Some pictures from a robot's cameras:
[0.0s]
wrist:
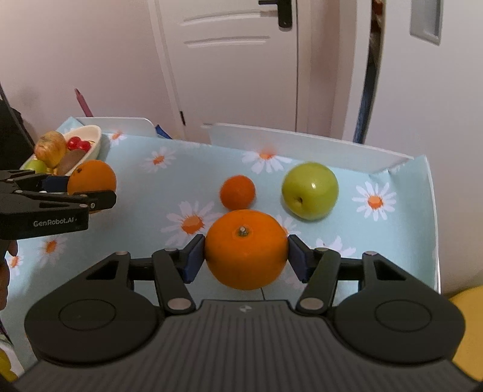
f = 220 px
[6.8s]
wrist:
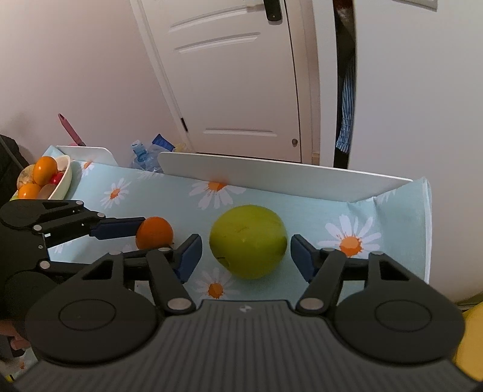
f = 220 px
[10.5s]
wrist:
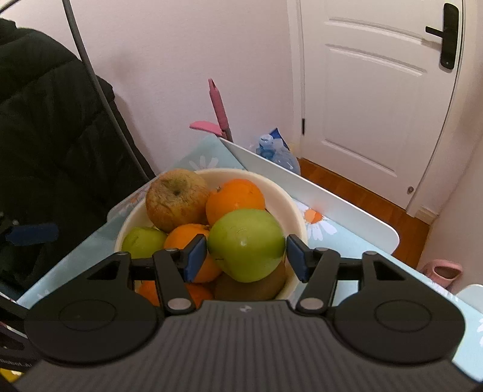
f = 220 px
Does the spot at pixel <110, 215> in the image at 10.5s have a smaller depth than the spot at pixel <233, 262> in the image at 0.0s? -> No
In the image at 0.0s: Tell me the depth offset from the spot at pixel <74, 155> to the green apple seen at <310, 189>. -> -0.090 metres
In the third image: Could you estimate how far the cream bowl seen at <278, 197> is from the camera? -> 0.242 metres
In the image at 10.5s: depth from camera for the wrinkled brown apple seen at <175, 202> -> 0.211 metres
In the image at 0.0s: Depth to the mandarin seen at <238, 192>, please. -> 0.216 metres
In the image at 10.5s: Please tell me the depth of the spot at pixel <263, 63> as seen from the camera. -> 0.940 metres
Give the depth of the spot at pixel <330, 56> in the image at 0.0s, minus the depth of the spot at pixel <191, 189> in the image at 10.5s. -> 0.647 metres
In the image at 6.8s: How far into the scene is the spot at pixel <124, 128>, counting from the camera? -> 1.084 metres
